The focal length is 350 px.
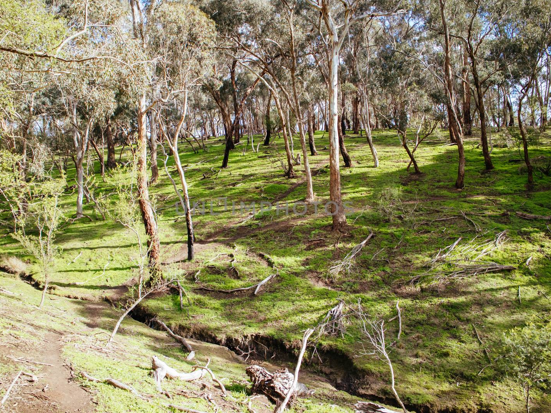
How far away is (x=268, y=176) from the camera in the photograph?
23498 millimetres

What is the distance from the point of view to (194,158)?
3197 cm

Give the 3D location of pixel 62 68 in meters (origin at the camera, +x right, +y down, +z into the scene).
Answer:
(-5.53, -3.58, 8.87)

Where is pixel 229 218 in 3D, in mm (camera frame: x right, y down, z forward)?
(-2504, 640, 18704)

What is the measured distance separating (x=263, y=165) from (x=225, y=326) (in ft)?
55.1

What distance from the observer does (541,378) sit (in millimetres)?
6800

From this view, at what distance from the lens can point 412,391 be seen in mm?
8089

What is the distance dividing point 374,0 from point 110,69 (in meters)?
17.3

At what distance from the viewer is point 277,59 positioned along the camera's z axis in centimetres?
2417

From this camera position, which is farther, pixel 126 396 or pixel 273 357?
pixel 273 357

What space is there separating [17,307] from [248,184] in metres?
14.9

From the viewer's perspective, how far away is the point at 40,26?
6.51 meters

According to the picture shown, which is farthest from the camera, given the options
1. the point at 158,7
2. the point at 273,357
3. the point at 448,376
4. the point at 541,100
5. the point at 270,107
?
the point at 270,107

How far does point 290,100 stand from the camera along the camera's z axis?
65.6 ft

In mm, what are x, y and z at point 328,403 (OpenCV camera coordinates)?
(1123, 4151, 7432)

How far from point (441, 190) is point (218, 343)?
1362 cm

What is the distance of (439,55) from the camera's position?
29195 mm

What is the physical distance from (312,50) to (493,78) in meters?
14.4

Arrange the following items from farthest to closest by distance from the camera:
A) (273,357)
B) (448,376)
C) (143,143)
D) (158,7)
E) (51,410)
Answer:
(158,7) → (143,143) → (273,357) → (448,376) → (51,410)

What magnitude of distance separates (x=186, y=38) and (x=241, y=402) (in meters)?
15.1

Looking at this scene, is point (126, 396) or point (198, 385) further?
point (198, 385)

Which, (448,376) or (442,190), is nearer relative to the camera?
(448,376)

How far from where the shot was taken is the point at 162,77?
636 inches
